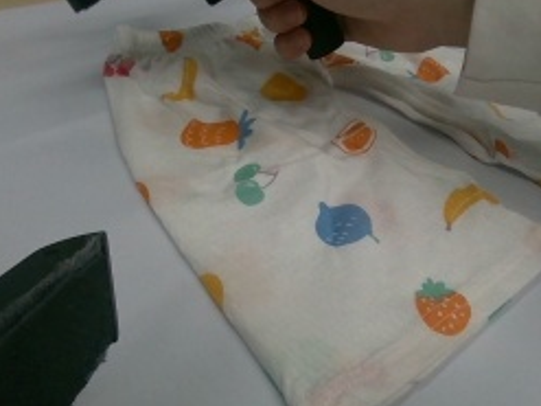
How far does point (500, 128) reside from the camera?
0.292 m

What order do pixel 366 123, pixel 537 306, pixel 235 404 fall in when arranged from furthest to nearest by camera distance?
pixel 366 123, pixel 537 306, pixel 235 404

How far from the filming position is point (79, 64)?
31.3 cm

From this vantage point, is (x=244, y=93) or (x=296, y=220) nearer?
(x=296, y=220)

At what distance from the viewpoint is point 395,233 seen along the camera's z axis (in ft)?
0.717

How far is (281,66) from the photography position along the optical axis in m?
0.319

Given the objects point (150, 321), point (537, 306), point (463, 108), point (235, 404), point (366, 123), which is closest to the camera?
point (235, 404)

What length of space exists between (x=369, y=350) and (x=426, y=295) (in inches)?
1.55

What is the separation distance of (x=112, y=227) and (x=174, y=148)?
62 millimetres

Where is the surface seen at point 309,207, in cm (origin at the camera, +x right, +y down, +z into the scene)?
(1.9, 0.2, 22.6)

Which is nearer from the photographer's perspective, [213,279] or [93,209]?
[213,279]

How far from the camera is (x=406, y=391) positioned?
160 mm

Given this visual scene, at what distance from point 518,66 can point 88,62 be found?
0.257 meters

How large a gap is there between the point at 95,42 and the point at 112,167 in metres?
0.145

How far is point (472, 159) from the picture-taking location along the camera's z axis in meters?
0.278

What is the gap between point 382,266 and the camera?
7.97 inches

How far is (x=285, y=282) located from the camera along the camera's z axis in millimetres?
192

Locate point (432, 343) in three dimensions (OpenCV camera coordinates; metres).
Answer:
(0.061, 0.053, 0.174)

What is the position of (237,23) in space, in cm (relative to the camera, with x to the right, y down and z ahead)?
(-2.4, -13.5, 36.2)

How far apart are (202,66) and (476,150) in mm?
178

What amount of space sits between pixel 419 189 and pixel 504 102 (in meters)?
0.066

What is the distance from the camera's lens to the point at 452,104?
30.9 centimetres

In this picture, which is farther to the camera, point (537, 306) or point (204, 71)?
point (204, 71)
